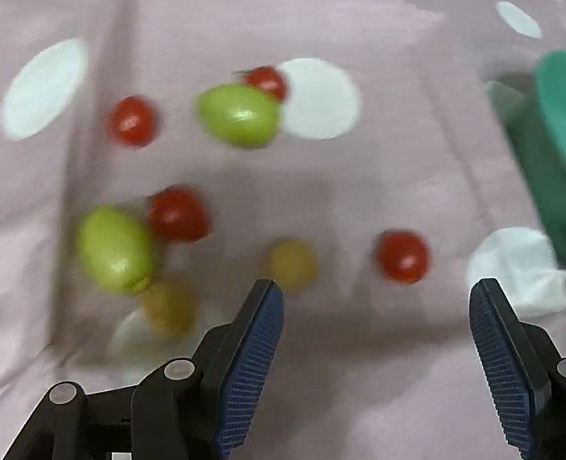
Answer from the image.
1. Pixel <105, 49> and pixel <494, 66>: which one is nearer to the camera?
Pixel <105, 49>
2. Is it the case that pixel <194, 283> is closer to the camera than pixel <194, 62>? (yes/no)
Yes
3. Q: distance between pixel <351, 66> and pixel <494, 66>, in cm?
16.3 cm
